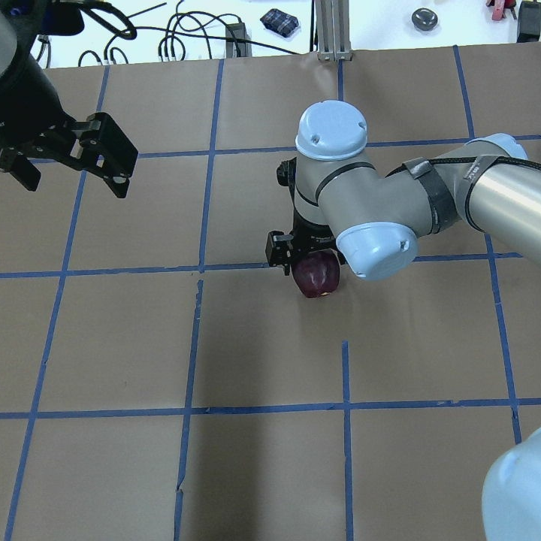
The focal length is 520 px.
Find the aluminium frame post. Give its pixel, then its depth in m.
(331, 16), 0.974 m
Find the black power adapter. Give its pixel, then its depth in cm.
(528, 26), 115.4 cm
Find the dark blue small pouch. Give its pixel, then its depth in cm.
(280, 22), 120.9 cm
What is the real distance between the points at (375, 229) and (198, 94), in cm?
68.7
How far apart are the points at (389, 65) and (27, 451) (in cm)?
92.8
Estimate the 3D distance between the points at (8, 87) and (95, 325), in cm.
56.8
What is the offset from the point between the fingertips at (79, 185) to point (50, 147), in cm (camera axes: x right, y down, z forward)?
1.8, -1.7, -8.7
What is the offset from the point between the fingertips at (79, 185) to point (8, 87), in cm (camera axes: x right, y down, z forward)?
2.6, -4.3, -15.5
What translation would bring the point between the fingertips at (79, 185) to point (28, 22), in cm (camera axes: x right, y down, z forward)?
3.3, -9.4, -14.4
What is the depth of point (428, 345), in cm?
82.0
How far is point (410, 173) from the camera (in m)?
0.555
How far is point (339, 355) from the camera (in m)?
0.819
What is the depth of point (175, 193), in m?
0.957
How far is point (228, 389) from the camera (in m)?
0.803
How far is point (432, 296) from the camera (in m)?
0.849
